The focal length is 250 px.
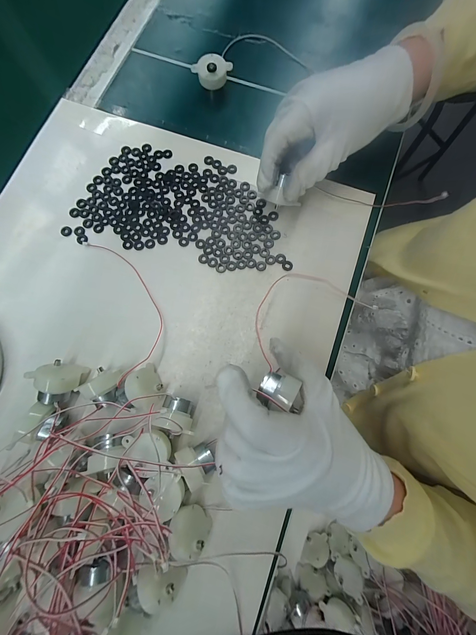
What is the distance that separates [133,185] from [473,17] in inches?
12.60

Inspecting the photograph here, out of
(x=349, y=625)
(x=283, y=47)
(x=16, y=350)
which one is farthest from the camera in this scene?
(x=283, y=47)

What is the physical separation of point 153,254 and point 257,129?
0.626 ft

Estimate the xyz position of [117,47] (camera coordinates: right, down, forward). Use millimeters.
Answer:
(-150, -335, 306)

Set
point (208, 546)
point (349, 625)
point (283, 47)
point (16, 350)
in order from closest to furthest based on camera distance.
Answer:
point (208, 546) → point (16, 350) → point (349, 625) → point (283, 47)

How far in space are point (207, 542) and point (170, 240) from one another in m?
0.27

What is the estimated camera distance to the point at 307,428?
0.15 meters

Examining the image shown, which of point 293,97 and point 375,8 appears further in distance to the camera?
point 375,8

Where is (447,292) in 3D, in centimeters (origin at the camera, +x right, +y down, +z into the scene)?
(16.4, -2.0, 19.2)

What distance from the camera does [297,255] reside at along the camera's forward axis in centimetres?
25.2

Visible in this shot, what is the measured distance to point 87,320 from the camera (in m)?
0.24

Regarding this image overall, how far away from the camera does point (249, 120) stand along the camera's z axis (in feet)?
0.96

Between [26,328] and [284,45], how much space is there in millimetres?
444

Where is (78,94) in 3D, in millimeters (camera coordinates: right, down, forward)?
(-189, -264, 292)

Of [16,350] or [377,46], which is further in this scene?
[377,46]

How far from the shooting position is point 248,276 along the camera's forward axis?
0.823 ft

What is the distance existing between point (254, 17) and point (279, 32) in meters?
0.04

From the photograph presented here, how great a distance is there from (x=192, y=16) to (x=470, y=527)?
0.62 meters

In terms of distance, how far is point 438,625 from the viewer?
0.26 meters

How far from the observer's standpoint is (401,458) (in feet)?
0.92

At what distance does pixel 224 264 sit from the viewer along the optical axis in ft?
0.82

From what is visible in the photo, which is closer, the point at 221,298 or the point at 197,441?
the point at 197,441

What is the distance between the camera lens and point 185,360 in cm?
23.3
